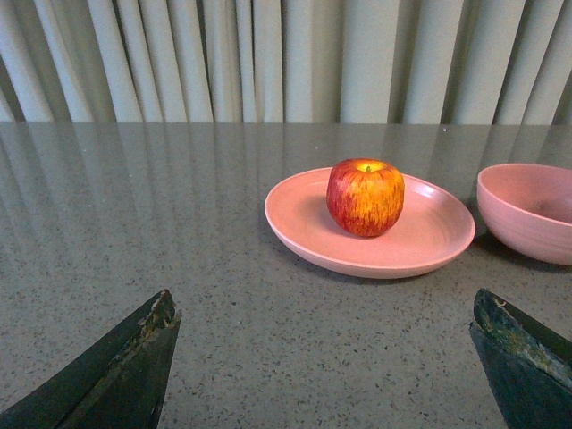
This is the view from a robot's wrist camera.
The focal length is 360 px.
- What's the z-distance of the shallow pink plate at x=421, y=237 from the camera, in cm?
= 33.5
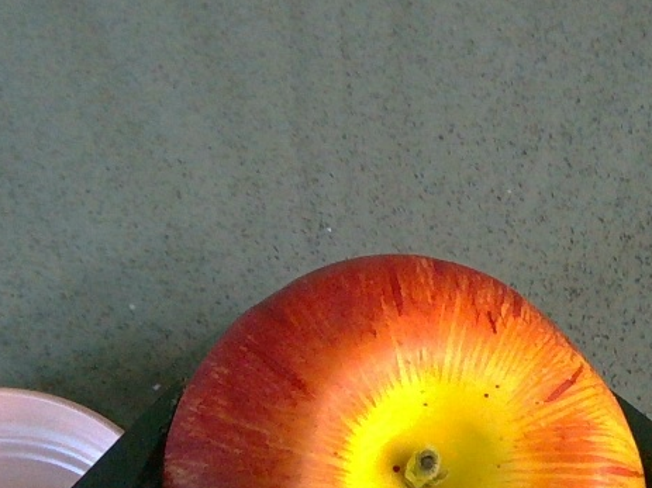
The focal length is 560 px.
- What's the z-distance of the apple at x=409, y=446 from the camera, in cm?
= 6.9
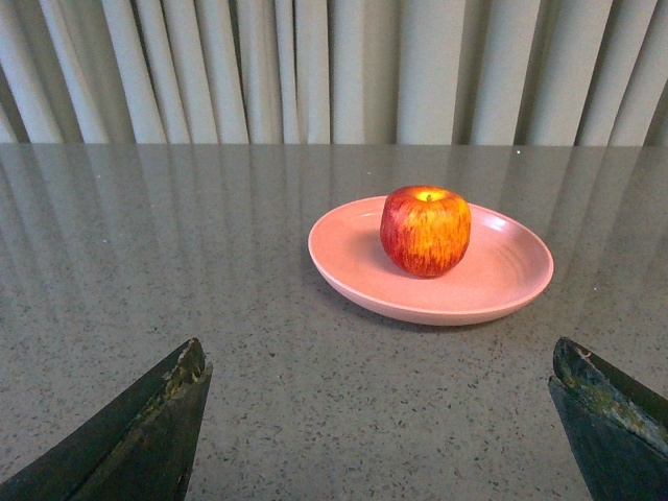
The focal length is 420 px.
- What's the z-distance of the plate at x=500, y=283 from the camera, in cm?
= 32.8
